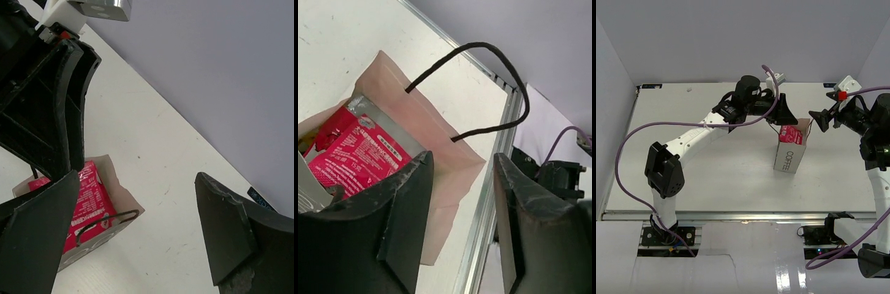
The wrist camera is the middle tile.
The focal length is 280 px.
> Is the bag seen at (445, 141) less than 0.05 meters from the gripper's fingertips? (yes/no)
No.
